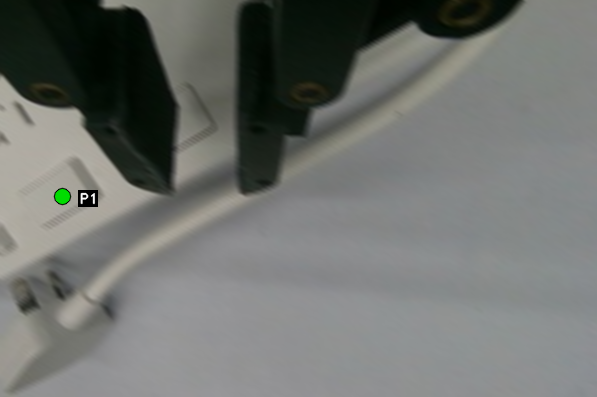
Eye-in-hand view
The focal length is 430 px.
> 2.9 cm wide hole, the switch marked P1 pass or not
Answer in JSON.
{"answer": true}
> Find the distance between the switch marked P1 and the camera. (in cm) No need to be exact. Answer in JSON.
{"answer_cm": 13}
